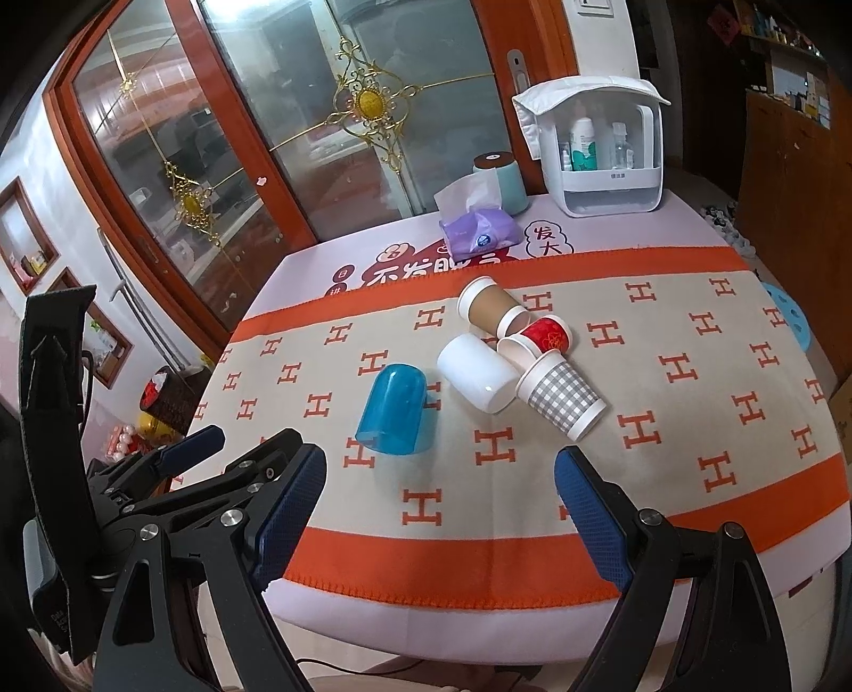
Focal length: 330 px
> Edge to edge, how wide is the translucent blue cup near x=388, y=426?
7.0 cm, roughly.
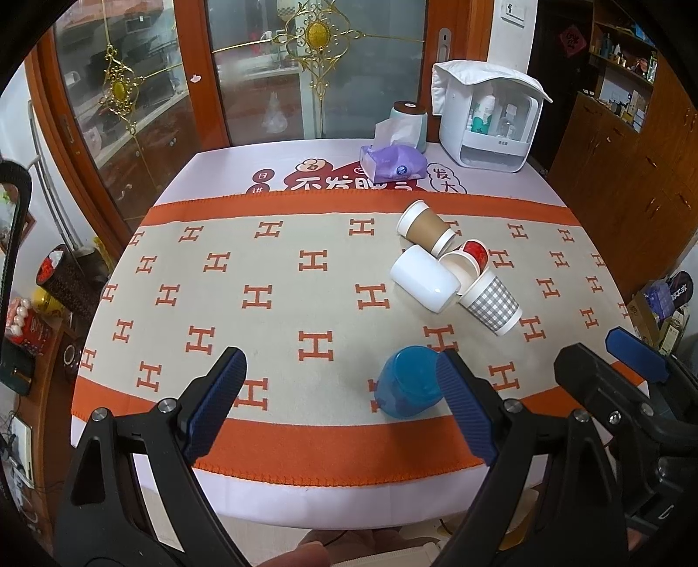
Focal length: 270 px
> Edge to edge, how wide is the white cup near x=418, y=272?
6.2 cm, roughly.
